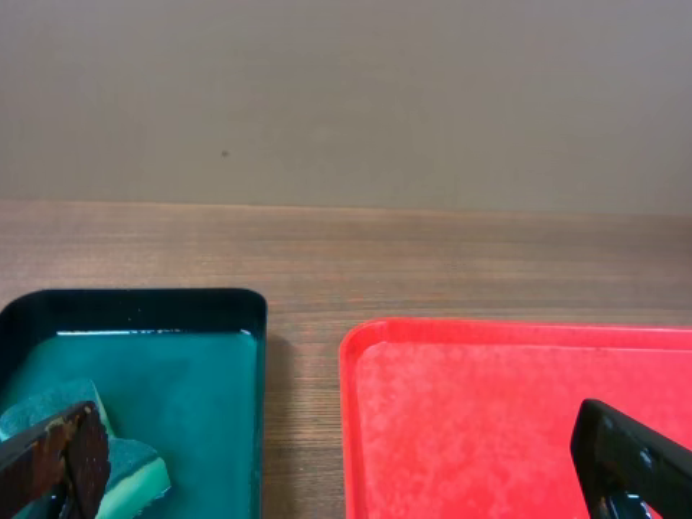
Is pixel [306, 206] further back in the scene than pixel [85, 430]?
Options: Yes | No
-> Yes
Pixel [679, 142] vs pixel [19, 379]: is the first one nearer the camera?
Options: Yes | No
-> No
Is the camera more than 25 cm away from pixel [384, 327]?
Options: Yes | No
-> Yes
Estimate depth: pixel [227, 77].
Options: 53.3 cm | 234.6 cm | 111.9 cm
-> 53.3 cm
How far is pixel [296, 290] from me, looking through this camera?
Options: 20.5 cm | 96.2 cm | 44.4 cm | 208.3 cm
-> 44.4 cm
